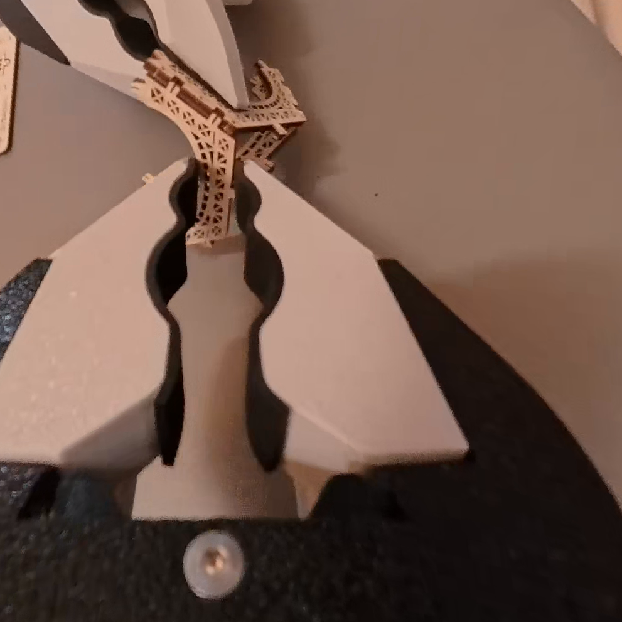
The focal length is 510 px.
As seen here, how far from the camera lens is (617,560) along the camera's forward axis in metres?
0.067

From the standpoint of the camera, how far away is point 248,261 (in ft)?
0.355

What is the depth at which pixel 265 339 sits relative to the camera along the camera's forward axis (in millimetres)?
82

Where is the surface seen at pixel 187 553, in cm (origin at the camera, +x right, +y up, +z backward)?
(-1.3, -2.3, -5.5)

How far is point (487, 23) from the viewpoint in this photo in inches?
8.23

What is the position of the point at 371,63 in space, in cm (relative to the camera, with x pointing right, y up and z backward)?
(2.5, 10.8, -21.0)

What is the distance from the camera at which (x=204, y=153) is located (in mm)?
132

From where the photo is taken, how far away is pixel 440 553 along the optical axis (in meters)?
0.060

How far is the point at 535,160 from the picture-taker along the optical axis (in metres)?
0.193

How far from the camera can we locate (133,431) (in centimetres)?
6.9

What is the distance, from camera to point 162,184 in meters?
0.111
